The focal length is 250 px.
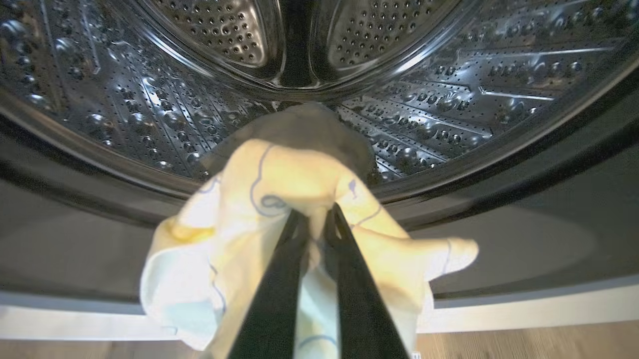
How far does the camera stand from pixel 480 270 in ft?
0.425

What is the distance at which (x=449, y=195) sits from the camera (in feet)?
0.502

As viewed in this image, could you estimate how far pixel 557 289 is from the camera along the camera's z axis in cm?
10.6

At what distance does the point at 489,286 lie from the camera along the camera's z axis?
4.94 inches

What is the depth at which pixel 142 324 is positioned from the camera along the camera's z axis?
0.205 m

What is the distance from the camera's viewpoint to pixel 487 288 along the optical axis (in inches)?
4.98

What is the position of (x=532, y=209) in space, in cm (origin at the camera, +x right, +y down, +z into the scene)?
(10.3, 1.7, 11.3)

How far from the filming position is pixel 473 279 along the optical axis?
132 mm

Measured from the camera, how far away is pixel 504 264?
0.121m

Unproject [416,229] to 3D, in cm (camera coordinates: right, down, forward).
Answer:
(6.7, 3.7, 16.4)

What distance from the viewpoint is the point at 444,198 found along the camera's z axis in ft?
0.508

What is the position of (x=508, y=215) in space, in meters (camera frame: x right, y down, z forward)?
(0.098, 0.021, 0.122)
